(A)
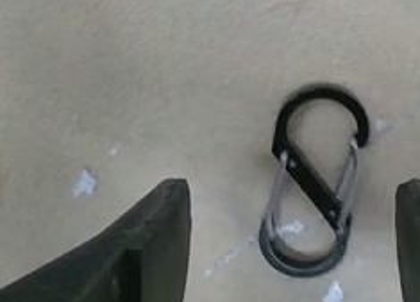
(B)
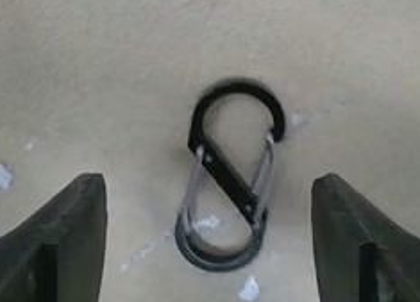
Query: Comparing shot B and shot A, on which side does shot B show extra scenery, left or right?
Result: right
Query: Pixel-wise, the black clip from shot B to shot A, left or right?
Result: right
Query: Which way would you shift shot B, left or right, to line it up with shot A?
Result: right
